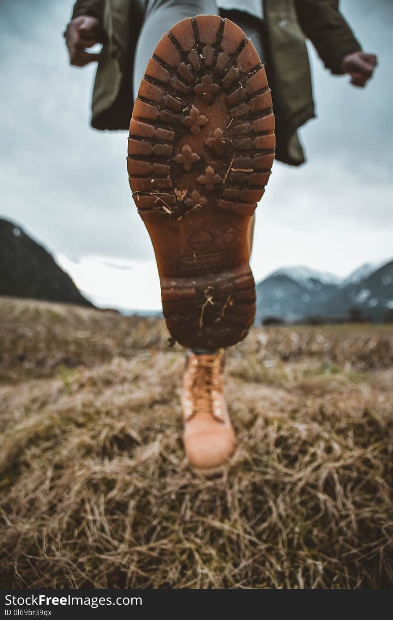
Question: If you measured from the camera, would the boot laces at (205, 386) or the boot toe at (210, 448) be closer?
Answer: the boot toe

Question: If you measured from the camera, would the surface at (294, 456) or the surface at (189, 211) be closer?
Answer: the surface at (189, 211)

Question: What's the camera depth reading for the surface at (207, 267), in metres?
Answer: 0.664 meters

Question: Camera-to-surface at (378, 510) range, in metres?
Answer: 0.696 meters

